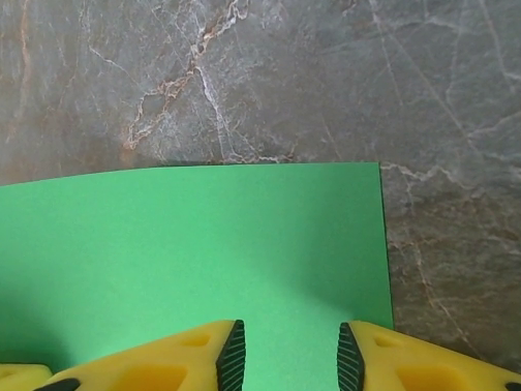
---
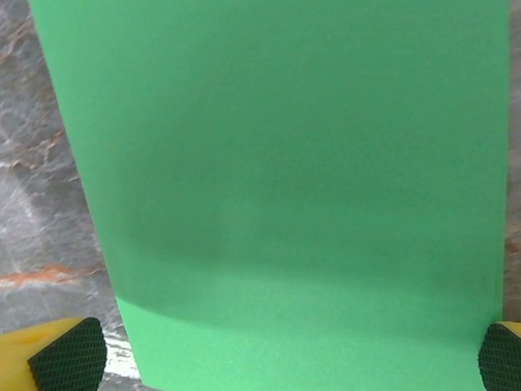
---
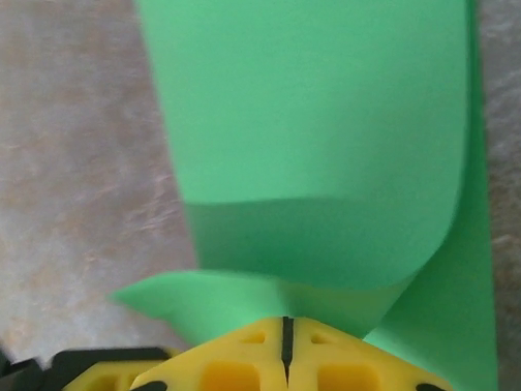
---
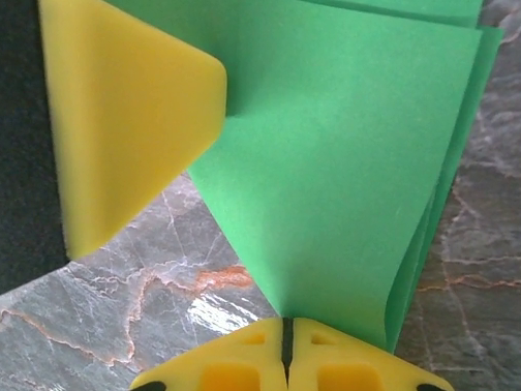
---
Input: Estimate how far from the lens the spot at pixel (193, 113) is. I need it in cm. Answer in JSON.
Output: {"result_cm": 7.0}
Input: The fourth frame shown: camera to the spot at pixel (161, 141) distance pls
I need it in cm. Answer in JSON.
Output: {"result_cm": 6.4}
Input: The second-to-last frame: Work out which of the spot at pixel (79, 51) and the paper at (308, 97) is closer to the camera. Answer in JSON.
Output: {"result": "paper at (308, 97)"}
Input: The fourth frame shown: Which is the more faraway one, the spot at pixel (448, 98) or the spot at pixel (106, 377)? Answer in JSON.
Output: {"result": "spot at pixel (106, 377)"}
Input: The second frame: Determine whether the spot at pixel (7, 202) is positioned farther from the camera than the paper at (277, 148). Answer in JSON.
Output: {"result": true}
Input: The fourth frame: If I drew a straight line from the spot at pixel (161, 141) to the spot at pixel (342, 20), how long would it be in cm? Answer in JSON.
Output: {"result_cm": 3.5}
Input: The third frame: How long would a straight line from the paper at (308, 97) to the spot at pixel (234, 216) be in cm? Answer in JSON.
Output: {"result_cm": 4.6}
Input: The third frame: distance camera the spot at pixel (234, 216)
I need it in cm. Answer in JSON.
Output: {"result_cm": 12.1}
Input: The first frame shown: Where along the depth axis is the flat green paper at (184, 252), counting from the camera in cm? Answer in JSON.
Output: {"result_cm": 13.7}
